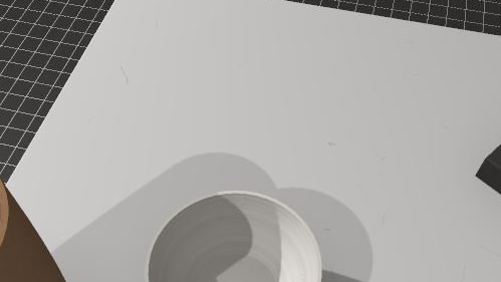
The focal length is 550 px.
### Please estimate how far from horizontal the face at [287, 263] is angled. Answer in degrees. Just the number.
52

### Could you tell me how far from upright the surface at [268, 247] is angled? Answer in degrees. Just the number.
39

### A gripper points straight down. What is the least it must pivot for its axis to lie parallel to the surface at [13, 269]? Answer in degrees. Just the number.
0

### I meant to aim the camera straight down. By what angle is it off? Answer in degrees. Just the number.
38

